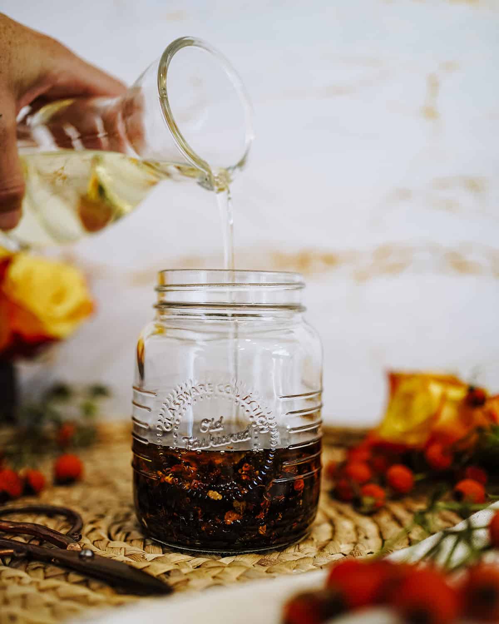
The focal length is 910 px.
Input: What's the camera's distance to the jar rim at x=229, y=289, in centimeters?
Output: around 41.2 centimeters
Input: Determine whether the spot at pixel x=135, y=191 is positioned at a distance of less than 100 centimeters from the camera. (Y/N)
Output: Y
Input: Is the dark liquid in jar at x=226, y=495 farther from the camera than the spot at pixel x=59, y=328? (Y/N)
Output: N
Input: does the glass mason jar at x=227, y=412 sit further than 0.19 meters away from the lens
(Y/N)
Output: Y
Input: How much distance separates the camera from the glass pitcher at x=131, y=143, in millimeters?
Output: around 440 millimeters
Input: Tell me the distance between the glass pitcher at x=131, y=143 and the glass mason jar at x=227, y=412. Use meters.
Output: around 0.138 meters
